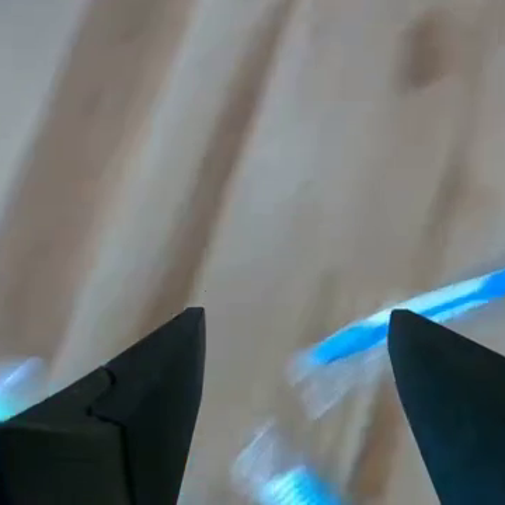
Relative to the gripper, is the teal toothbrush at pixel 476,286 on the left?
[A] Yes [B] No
B
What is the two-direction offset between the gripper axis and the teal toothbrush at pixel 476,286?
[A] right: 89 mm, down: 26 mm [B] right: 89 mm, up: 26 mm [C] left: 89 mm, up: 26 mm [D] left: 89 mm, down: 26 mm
A
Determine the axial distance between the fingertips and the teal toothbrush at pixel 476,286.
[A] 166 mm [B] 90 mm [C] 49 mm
B
